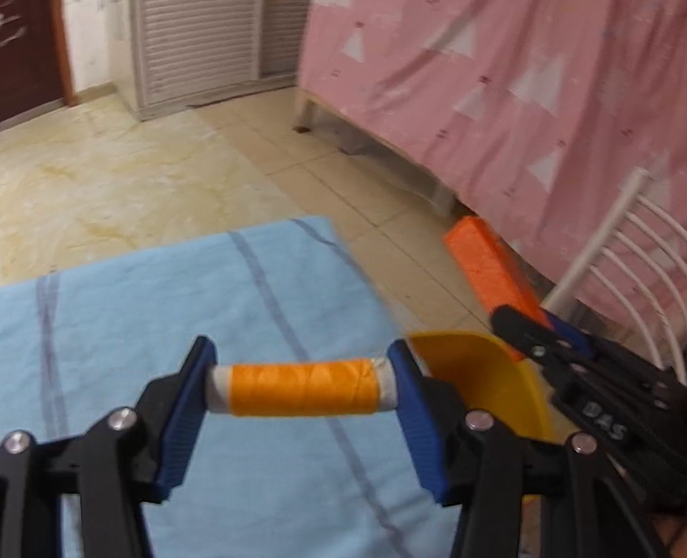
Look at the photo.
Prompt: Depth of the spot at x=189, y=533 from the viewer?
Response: 0.15 m

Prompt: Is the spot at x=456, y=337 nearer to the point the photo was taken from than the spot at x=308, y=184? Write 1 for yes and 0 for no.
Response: 1

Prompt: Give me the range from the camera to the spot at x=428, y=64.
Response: 1.22 m

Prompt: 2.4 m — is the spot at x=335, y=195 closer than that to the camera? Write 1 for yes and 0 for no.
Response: 1

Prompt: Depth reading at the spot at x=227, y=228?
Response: 1.33 m

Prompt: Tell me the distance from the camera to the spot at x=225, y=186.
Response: 1.48 m

